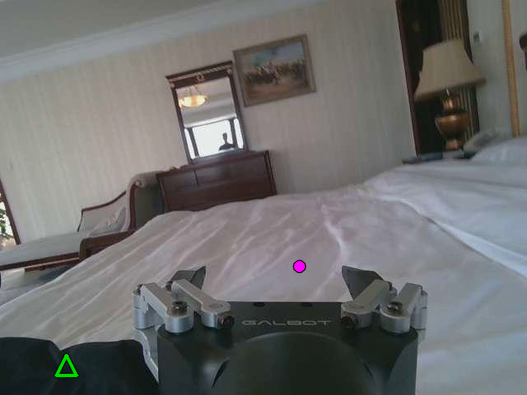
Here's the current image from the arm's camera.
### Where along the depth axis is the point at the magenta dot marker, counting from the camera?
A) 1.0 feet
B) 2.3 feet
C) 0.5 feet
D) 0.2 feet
B) 2.3 feet

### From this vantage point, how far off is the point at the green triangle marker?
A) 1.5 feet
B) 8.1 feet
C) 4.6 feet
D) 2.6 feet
A) 1.5 feet

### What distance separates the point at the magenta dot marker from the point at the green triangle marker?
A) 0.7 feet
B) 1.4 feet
B) 1.4 feet

